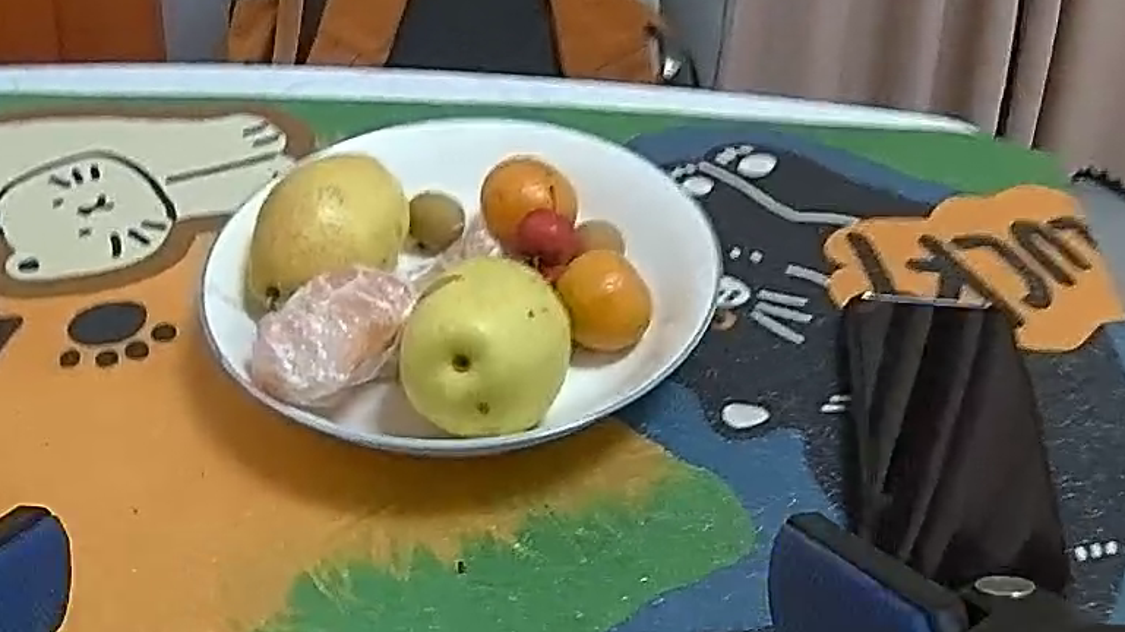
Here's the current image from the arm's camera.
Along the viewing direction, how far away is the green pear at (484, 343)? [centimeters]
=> 36.1 cm
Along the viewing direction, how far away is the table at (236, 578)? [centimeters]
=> 36.8 cm
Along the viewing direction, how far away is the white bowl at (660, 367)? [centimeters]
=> 37.4 cm
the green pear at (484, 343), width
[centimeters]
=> 6.0 cm
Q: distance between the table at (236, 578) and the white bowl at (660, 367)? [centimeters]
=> 16.6 cm
